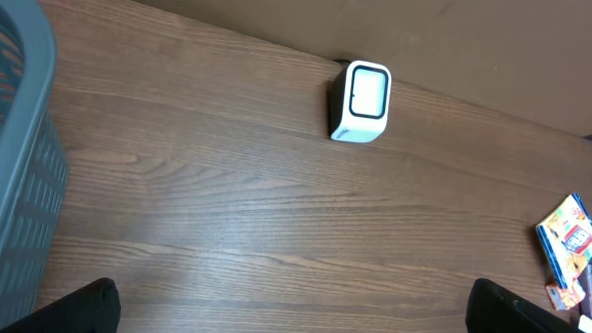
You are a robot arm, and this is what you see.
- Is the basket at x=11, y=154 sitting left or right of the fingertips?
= left
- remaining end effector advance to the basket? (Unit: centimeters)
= 11.0
